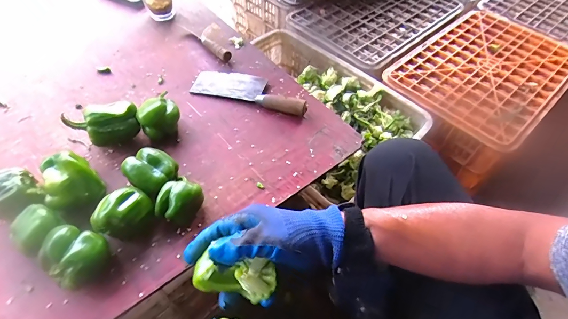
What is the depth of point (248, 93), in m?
0.65
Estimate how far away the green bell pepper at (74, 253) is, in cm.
42.6
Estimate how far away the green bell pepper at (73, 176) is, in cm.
48.9
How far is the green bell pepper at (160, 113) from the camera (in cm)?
59.0
